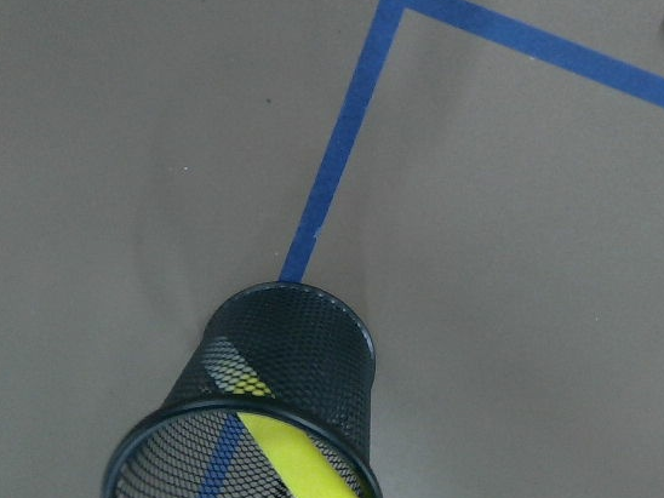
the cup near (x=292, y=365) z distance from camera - 20.2 centimeters
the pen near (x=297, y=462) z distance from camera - 18.9 centimeters
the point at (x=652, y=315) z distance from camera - 24.3 centimeters
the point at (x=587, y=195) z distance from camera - 22.9 centimeters
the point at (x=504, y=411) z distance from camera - 26.5 centimeters
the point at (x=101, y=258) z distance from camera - 25.7 centimeters
